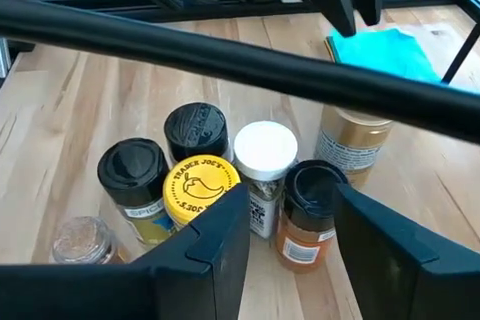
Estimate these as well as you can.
Horizontally in the photo, is the path from the teal cloth near 382,50 to the white-lidded jar near 266,150 to the right or to the left? Answer in JSON.
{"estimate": "left"}

Which horizontal direction in the frame leads the yellow-lidded jar near 201,188 to the teal cloth near 382,50? Answer in JSON.
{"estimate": "right"}

Quick question: up or down in the image to get the gripper away from the teal cloth near 382,50? Answer in JSON.
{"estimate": "down"}

Camera-relative depth: does the teal cloth near 382,50 move closer or farther to get to the white-lidded jar near 266,150? Answer in JSON.
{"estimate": "closer"}

In the camera image, is the teal cloth near 382,50 up or down from the yellow-lidded jar near 201,188? Answer in JSON.
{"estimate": "up"}

